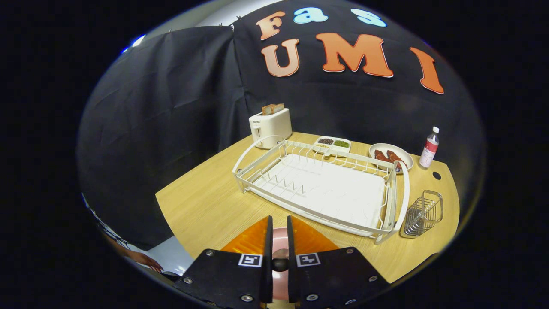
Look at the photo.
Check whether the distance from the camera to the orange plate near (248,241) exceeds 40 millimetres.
yes
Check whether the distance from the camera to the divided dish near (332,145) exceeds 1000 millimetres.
no
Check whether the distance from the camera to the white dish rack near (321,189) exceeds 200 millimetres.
yes
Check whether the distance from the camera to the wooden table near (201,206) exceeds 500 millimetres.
no
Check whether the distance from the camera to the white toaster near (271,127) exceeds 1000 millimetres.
no
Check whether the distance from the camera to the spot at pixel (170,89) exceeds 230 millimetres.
yes
